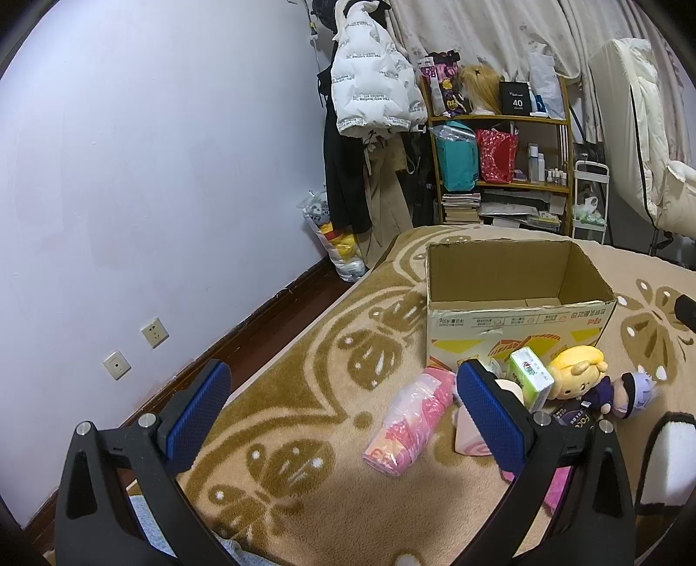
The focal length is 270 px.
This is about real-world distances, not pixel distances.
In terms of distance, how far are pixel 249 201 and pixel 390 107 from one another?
0.698 meters

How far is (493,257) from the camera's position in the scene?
13.75 inches

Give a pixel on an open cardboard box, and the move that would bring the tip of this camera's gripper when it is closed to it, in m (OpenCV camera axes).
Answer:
(518,325), offset (0.183, 0.008, 0.106)

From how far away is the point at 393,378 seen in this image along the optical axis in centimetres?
32.4

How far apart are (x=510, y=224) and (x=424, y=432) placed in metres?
1.234

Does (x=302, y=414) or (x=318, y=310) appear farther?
(x=318, y=310)

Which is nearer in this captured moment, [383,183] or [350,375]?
[350,375]

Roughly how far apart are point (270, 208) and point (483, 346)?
1113 millimetres

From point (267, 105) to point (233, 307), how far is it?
3.118 feet

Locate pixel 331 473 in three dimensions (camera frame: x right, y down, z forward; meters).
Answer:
(-0.012, 0.191, 0.222)

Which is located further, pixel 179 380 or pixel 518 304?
pixel 179 380

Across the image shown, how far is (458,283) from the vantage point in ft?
1.276

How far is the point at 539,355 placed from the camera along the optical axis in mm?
257

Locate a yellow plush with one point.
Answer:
(577, 372)

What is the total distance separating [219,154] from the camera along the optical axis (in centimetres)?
91.4

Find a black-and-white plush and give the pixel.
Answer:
(670, 462)

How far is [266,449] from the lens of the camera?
265 mm

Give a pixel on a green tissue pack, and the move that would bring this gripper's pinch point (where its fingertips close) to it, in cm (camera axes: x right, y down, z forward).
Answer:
(531,377), offset (17.3, 5.1, 6.2)

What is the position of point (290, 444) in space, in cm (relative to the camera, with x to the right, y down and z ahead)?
(-6.3, 18.9, 27.3)

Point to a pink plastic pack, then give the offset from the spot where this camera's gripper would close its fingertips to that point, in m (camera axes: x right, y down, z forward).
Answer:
(411,420), offset (0.068, 0.103, 0.109)

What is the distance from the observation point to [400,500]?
186 mm

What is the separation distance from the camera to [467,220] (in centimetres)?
120.6
